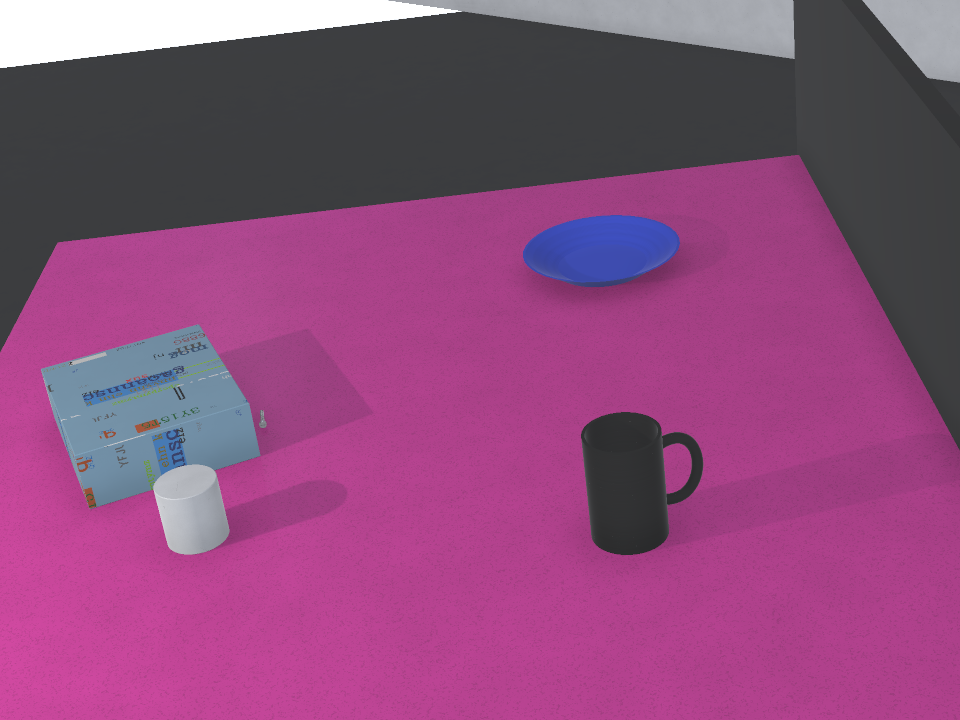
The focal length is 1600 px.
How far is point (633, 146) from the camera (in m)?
4.553
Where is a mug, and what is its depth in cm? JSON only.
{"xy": [631, 481], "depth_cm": 132.8}
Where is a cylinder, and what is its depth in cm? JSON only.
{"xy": [191, 509], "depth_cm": 142.1}
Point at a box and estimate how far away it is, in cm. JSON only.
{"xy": [148, 413], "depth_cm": 155.8}
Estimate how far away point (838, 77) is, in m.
1.789
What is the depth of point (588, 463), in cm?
134.1
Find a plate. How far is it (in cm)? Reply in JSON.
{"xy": [601, 250], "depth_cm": 190.1}
